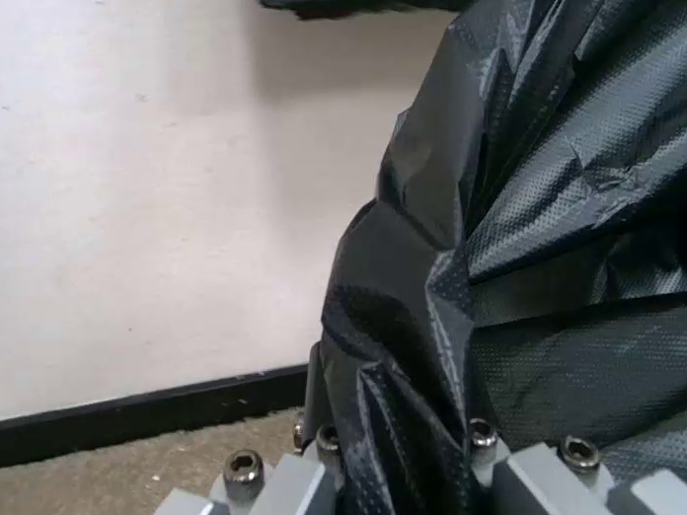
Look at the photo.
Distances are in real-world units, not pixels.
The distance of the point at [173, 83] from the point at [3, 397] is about 33.8 cm.
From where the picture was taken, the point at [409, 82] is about 49.0 cm away.
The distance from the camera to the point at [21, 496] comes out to 53.7 cm.
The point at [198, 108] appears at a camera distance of 45.1 cm.
